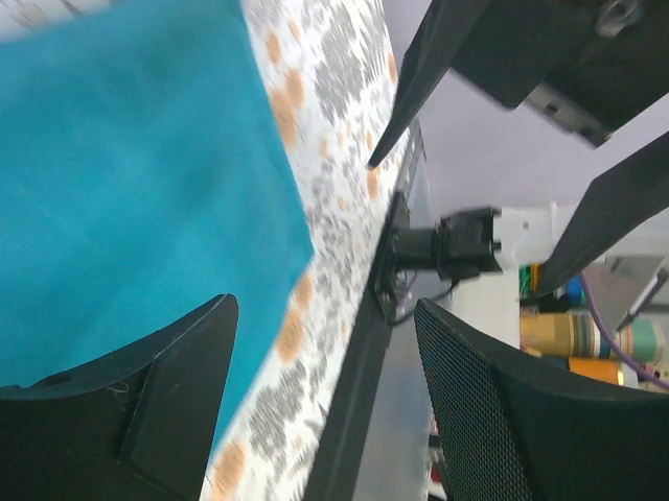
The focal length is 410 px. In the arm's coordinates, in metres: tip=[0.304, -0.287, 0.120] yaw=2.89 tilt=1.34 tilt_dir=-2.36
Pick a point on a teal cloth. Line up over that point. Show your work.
Teal cloth: pixel (150, 198)
Going straight down, the gripper lands at: (147, 302)
Offset right in the image ~ -0.001 m
Offset up in the image ~ 0.047 m
Image right, in the arm's axes = (cos(yaw), sin(yaw)) = (cos(2.89), sin(2.89)) = (-0.969, 0.249)
Image up, in the arm's axes = (-sin(yaw), cos(yaw)) = (-0.249, -0.969)
Move = offset right * image right + offset up * image up = -0.001 * (-0.969, 0.249) + 0.047 * (-0.249, -0.969) = (-0.011, -0.046) m
Goal = tip + move = (0.304, -0.287) + (-0.011, -0.046) = (0.293, -0.333) m
Length of the move = sqrt((-0.011)**2 + (-0.046)**2) = 0.047 m
Lined up already (within 0.02 m)? 0.047 >= 0.02, so no
